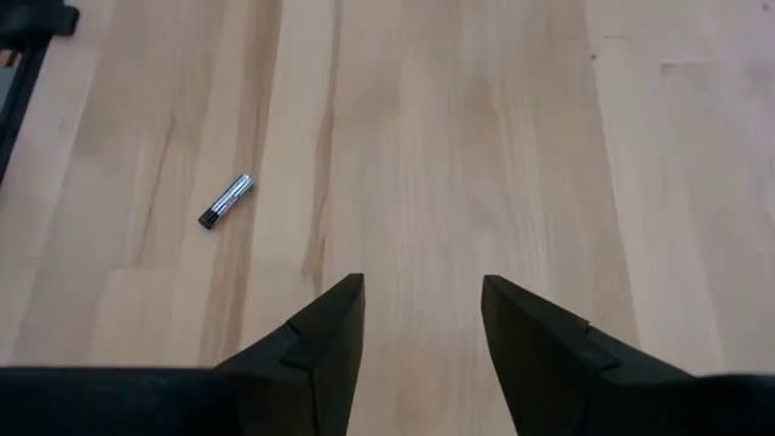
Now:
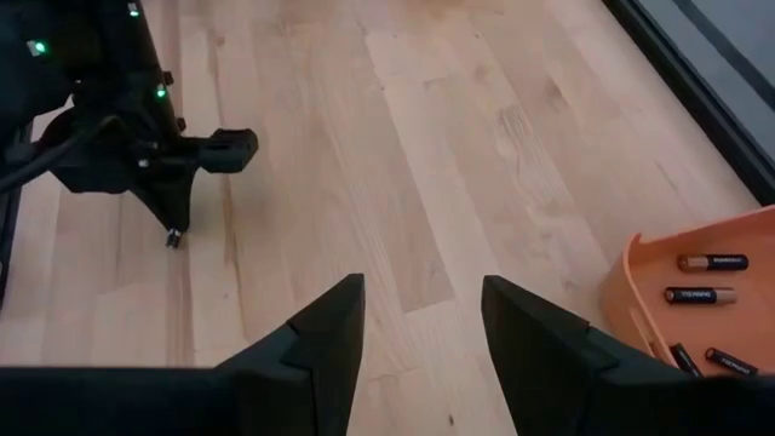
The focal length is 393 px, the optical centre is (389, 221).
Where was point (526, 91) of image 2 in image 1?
out of view
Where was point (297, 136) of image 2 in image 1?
[446, 100]
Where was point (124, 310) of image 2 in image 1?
[143, 305]
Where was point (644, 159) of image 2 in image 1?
out of view
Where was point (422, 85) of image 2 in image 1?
[658, 69]
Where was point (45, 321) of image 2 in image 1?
[34, 286]
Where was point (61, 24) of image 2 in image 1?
moved
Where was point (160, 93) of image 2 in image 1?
moved
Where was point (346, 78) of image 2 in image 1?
[538, 26]
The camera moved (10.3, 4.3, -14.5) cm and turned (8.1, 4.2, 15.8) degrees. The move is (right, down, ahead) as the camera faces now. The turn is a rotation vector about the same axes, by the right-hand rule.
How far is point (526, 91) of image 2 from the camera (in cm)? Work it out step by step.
Same point in image 1: out of view, so can't triangulate
Depth ≈ 43.5 cm
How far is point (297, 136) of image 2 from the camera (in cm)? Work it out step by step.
Same point in image 1: (446, 100)
Lens distortion: small
With the camera's turn undone = (446, 100) rotated by (-8.1, -4.2, -15.8) degrees = (390, 152)
Parallax in x = 390 − 297 = 93 px
Pixels from centre = 390 − 389 = 1 px
Depth = (focal length × move right − pixels from centre × move ahead) / parallax = (393 × 10.3 − 1 × (-14.5)) / 93 = (4047.9 − (-14.5)) / 93 = 4062.4 / 93 = 43.7 cm
